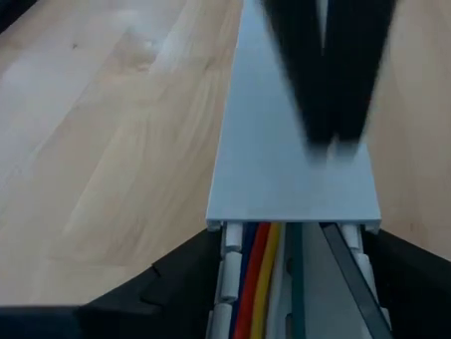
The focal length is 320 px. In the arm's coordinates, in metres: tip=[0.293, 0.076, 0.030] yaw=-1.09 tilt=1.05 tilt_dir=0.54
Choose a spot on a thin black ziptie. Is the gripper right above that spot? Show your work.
Thin black ziptie: pixel (358, 284)
Going straight down, the gripper lands at: (295, 239)
Offset right in the picture ≈ 0.016 m
Offset up in the picture ≈ -0.022 m
Picture right, in the arm's axes = (cos(yaw), sin(yaw)) = (cos(-1.09), sin(-1.09)) = (0.462, -0.887)
Picture up, in the arm's axes = (-sin(yaw), cos(yaw)) = (0.887, 0.462)
Move = offset right × picture right + offset up × picture up = 0.016 × (0.462, -0.887) + (-0.022) × (0.887, 0.462) = (-0.012, -0.024) m
Goal = tip + move = (0.293, 0.076) + (-0.012, -0.024) = (0.281, 0.052) m
Distance to move = √((-0.012)² + (-0.024)²) = 0.027 m
Lined up (within 0.02 m)? 0.027 ≥ 0.02, so no
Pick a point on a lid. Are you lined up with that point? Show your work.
Lid: pixel (292, 150)
Going straight down, the gripper lands at: (295, 239)
Offset right in the picture ≈ 0.000 m
Offset up in the picture ≈ 0.022 m
Picture right, in the arm's axes = (cos(yaw), sin(yaw)) = (cos(-1.09), sin(-1.09)) = (0.462, -0.887)
Picture up, in the arm's axes = (-sin(yaw), cos(yaw)) = (0.887, 0.462)
Move = offset right × picture right + offset up × picture up = 0.000 × (0.462, -0.887) + 0.022 × (0.887, 0.462) = (0.020, 0.010) m
Goal = tip + move = (0.293, 0.076) + (0.020, 0.010) = (0.313, 0.086) m
Distance to move = √(0.020² + 0.010²) = 0.022 m
Lined up (within 0.02 m)? 0.022 ≥ 0.02, so no
